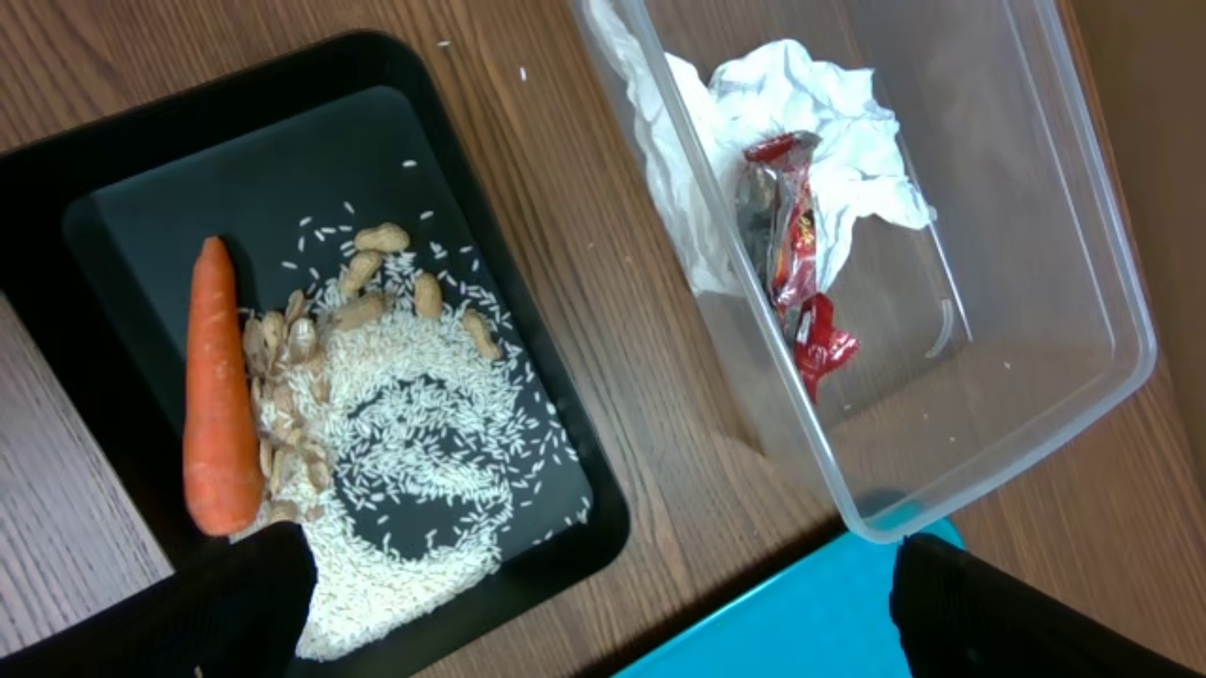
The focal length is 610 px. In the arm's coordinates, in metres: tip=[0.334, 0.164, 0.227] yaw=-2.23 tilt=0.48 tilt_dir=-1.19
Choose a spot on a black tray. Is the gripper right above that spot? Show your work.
Black tray: pixel (106, 336)
Going straight down, the gripper lands at: (489, 385)
Gap right in the picture ~ -0.172 m
Gap up in the picture ~ 0.025 m
Picture right, in the arm's axes = (cos(yaw), sin(yaw)) = (cos(-2.23), sin(-2.23)) = (-0.612, -0.790)
Picture up, in the arm's axes = (-sin(yaw), cos(yaw)) = (0.790, -0.612)
Move = gap right * picture right + gap up * picture up = -0.172 * (-0.612, -0.790) + 0.025 * (0.790, -0.612) = (0.125, 0.121) m
Goal = tip + move = (0.334, 0.164) + (0.125, 0.121) = (0.459, 0.285) m
Length of the move = sqrt(0.125**2 + 0.121**2) = 0.174 m
Lined up (within 0.02 m)? 0.174 >= 0.02, so no
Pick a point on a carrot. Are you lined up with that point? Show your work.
Carrot: pixel (223, 479)
Going straight down, the gripper lands at: (489, 385)
Gap right in the picture ~ -0.118 m
Gap up in the picture ~ -0.037 m
Picture right, in the arm's axes = (cos(yaw), sin(yaw)) = (cos(-2.23), sin(-2.23)) = (-0.612, -0.790)
Picture up, in the arm's axes = (-sin(yaw), cos(yaw)) = (0.790, -0.612)
Move = gap right * picture right + gap up * picture up = -0.118 * (-0.612, -0.790) + (-0.037) * (0.790, -0.612) = (0.043, 0.116) m
Goal = tip + move = (0.334, 0.164) + (0.043, 0.116) = (0.377, 0.280) m
Length of the move = sqrt(0.043**2 + 0.116**2) = 0.124 m
Lined up (within 0.02 m)? 0.124 >= 0.02, so no
